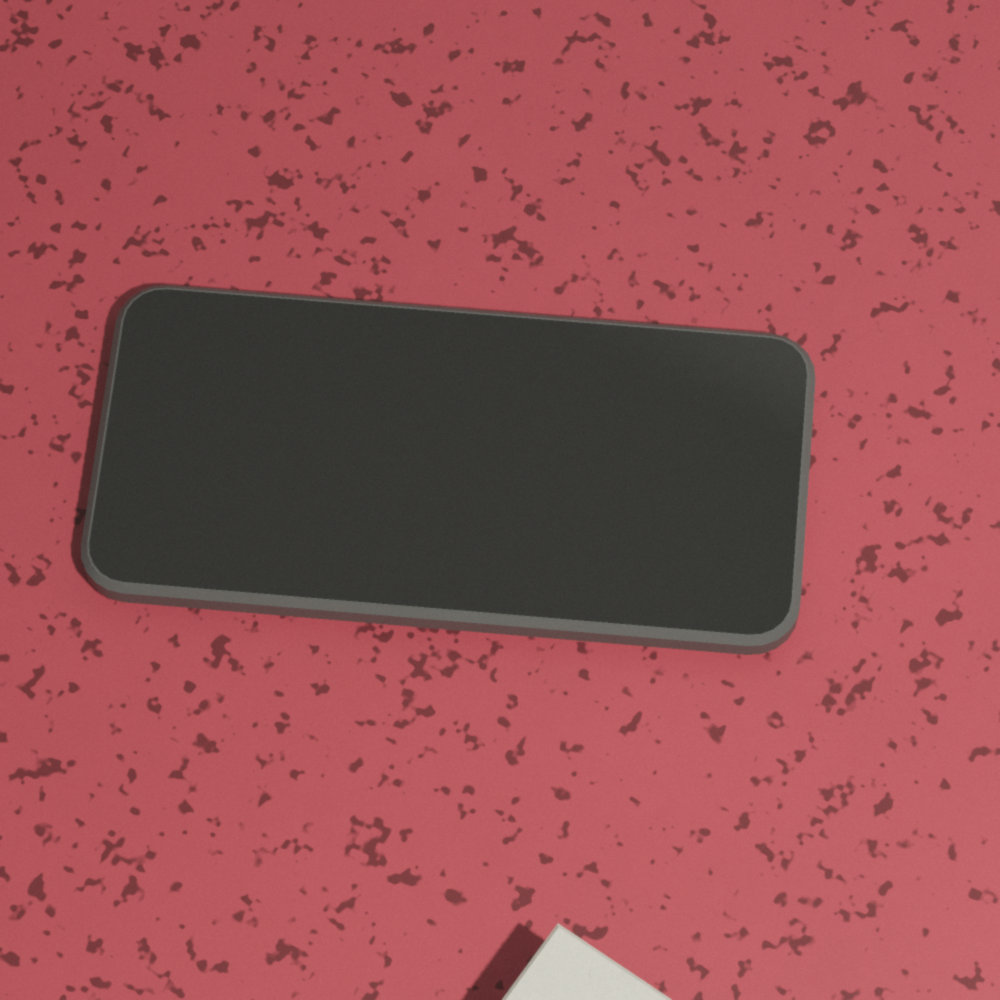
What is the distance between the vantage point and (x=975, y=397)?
822 mm

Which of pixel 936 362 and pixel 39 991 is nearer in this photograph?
pixel 39 991

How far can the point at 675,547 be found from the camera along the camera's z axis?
79.9cm

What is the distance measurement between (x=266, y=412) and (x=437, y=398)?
1.47 inches

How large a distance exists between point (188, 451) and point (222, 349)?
0.084ft

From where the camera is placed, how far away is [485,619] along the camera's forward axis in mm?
793

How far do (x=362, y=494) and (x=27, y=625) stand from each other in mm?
77

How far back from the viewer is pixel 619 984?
73.8cm

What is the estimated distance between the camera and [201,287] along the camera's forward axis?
828mm

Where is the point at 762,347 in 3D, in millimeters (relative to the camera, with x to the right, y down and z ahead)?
(57, -33, 818)

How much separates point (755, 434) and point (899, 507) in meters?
0.04

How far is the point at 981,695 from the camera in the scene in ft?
2.60

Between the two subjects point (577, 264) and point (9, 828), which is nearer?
point (9, 828)

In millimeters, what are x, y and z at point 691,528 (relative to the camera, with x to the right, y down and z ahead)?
(41, 6, 801)

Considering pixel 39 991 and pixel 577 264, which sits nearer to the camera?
pixel 39 991

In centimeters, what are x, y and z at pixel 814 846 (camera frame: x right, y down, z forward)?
(6.5, 7.2, 77.9)

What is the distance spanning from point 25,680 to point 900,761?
0.19 m

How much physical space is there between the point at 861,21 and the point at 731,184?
5.3 cm

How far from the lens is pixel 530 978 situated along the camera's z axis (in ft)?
2.42

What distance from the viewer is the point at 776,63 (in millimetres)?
858

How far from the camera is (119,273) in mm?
837
